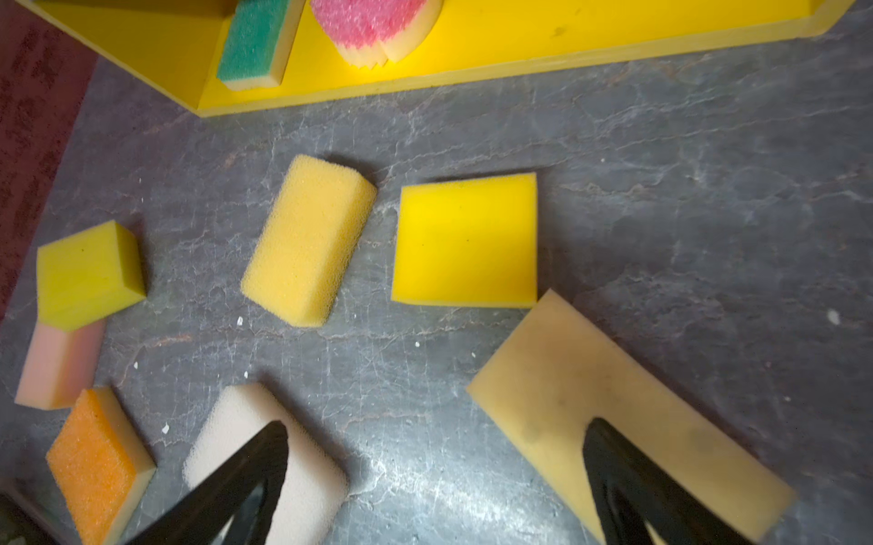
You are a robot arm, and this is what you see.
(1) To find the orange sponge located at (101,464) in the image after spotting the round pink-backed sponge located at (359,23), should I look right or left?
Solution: left
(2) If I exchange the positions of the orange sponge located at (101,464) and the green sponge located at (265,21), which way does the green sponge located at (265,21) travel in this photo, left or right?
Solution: left
